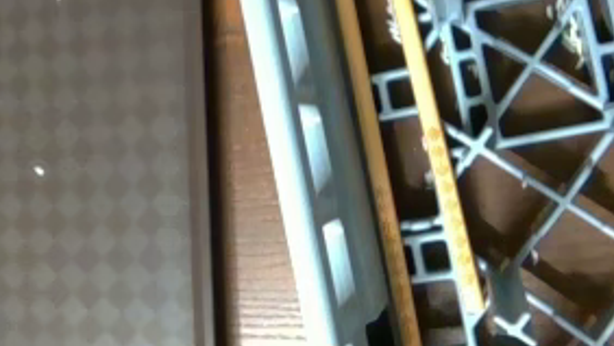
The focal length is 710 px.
Operator: What depth does the camera see the point at [321, 251] at in centimeters?
Robot: 21.9 centimetres
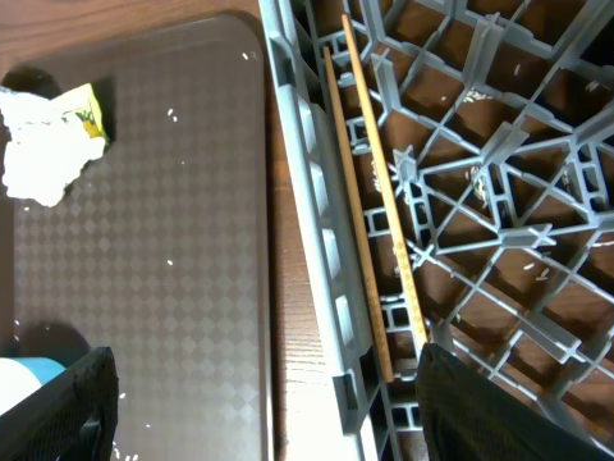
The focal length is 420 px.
Operator: What depth does the camera see the point at [331, 191] at in centimeters?
Robot: 26.8 centimetres
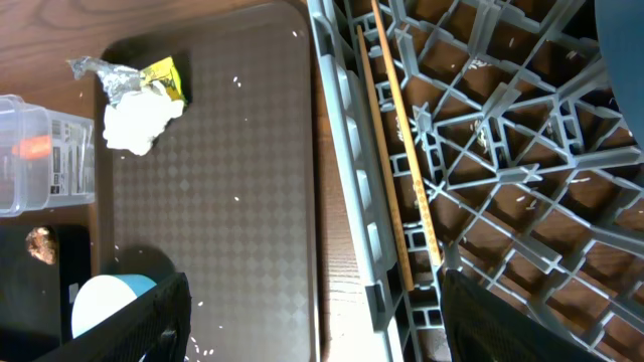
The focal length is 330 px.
Operator: What depth does the camera see the point at [343, 53] at in centimeters?
Robot: 27.4 centimetres
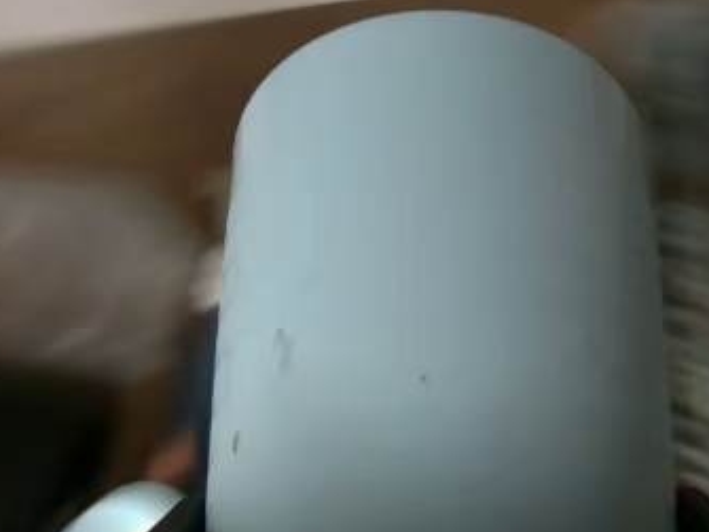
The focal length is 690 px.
Operator: What depth does the camera see the point at [602, 121] at in centimeters?
Robot: 9.2 centimetres
